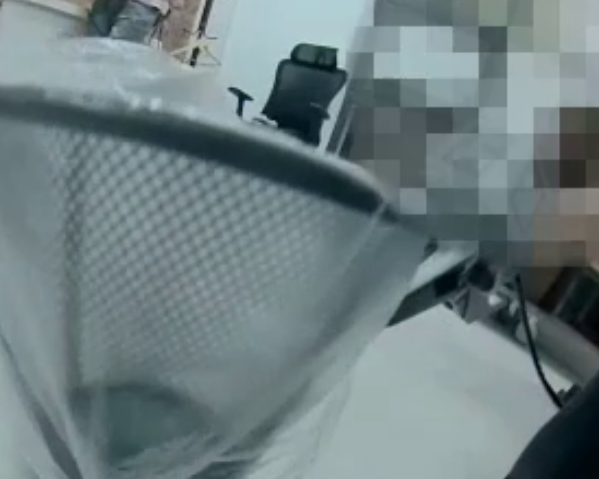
Depth ordering question: the spot at pixel 492,296 in front of the spot at pixel 353,412 relative to the camera?
Yes.

Depth ordering question: the spot at pixel 436,445 in front of the spot at pixel 361,375 relative to the camera?
Yes.

Depth ordering question: the spot at pixel 405,466 in front of the spot at pixel 309,51 relative to the camera?
Yes.

Distance, the spot at pixel 405,466 to the spot at pixel 486,335, in mm? Tell me briefly.
1048 mm or so.

